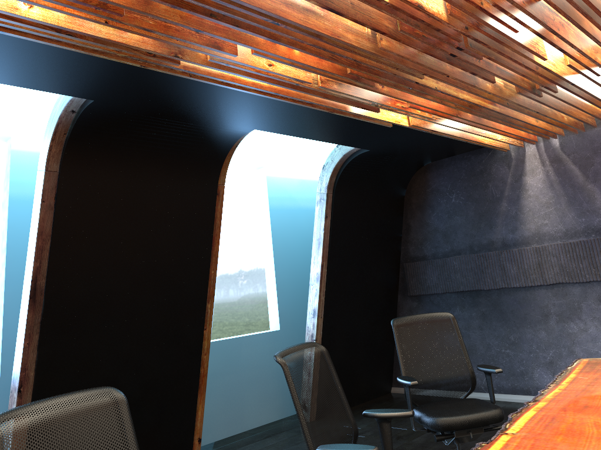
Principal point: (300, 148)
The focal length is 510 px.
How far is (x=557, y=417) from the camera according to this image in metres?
2.43

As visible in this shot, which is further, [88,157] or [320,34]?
[88,157]

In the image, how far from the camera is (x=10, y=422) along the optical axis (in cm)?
177

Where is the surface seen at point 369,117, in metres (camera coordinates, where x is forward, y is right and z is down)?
(4.53, 0.61, -0.27)

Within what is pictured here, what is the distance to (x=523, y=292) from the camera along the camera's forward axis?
6.15m

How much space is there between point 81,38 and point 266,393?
5222 millimetres

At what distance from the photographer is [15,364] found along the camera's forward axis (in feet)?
13.3

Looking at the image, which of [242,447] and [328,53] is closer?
[328,53]

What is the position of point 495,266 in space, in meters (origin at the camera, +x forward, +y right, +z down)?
(6.41, 2.42, 1.48)

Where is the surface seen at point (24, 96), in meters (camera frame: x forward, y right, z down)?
(4.88, -2.61, -0.49)

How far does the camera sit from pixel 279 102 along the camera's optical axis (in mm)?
4265

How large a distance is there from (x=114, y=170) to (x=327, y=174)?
2.76 m

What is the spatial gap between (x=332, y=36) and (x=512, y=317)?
15.9 ft

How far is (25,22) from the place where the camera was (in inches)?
99.0

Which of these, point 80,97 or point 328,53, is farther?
point 80,97

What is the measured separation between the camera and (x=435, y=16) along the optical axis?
9.43 feet

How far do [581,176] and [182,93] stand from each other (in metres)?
4.59

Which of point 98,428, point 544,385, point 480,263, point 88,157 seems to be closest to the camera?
point 98,428

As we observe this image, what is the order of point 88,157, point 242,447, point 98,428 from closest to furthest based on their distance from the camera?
point 98,428 → point 88,157 → point 242,447

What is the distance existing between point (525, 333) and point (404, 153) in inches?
101

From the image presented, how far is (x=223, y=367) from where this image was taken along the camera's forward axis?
6.07 meters

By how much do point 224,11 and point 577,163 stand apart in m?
4.91

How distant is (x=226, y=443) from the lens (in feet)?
18.4
